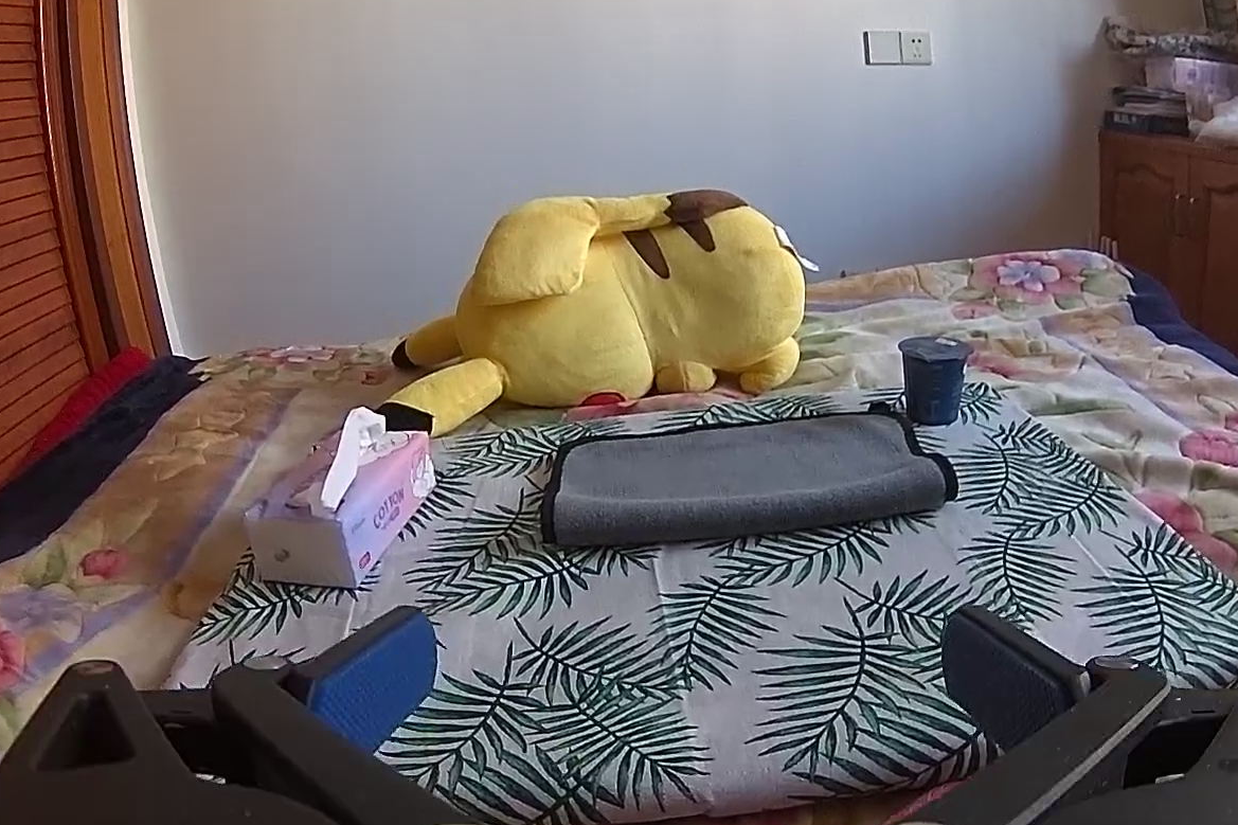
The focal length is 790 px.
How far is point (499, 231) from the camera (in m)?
0.774
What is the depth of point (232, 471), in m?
0.668
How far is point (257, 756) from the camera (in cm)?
7.5
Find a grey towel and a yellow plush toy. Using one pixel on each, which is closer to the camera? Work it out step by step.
Grey towel: at (837, 468), depth ≈ 57.9 cm
Yellow plush toy: at (584, 297), depth ≈ 78.2 cm
Depths: 57.9 < 78.2
Closer: grey towel
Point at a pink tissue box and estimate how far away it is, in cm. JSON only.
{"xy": [302, 540], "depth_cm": 47.3}
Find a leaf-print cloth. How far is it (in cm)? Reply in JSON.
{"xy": [767, 669], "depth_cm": 39.5}
